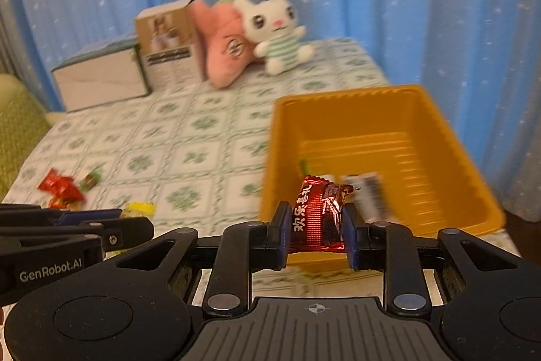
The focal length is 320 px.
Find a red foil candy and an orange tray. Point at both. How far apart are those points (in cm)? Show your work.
Red foil candy: at (319, 214), depth ≈ 14.0 cm
Orange tray: at (444, 138), depth ≈ 34.8 cm
Gap in the image plane ≈ 15.1 cm
Depth gap = 34.8 − 14.0 = 20.8 cm
Straight-line distance = √(gap in the image plane² + depth gap²) = √(15.1² + 20.8²) = 25.7 cm
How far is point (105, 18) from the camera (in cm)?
91.7
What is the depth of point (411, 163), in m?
0.411
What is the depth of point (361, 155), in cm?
43.5
